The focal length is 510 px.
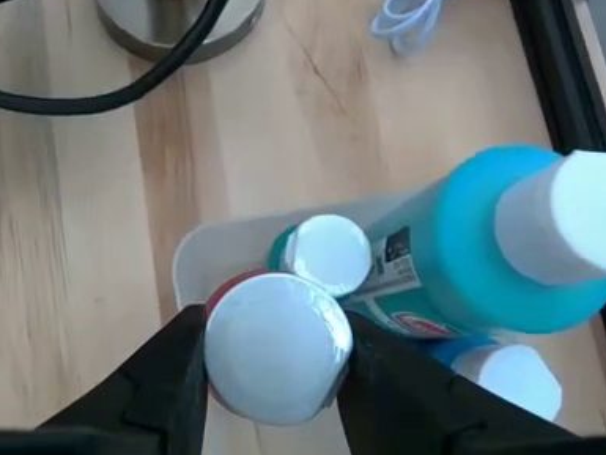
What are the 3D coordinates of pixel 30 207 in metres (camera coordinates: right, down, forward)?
(-0.141, -0.011, 0.247)

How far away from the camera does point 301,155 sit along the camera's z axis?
281 mm

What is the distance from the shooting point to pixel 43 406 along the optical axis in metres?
0.23

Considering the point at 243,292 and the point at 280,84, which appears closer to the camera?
the point at 243,292

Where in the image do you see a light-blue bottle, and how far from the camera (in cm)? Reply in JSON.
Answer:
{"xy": [460, 255], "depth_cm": 13.2}

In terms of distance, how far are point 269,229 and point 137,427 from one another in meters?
0.21

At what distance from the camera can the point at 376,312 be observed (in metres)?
0.18

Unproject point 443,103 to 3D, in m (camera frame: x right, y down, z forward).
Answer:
(0.077, -0.069, 0.303)

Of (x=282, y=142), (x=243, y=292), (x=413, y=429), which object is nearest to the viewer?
(x=413, y=429)

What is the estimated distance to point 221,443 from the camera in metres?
0.24

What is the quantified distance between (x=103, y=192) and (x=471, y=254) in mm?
192

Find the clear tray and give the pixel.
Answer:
(186,265)

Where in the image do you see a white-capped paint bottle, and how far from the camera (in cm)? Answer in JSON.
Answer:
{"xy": [274, 347], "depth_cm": 9.0}

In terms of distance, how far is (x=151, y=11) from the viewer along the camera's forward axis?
0.27 metres

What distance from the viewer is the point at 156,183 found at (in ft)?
0.86

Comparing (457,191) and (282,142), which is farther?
(282,142)

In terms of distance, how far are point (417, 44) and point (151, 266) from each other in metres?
0.19

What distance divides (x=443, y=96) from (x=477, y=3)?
0.07 meters

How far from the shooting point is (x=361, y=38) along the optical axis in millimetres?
303

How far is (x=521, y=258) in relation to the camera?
12.0 centimetres
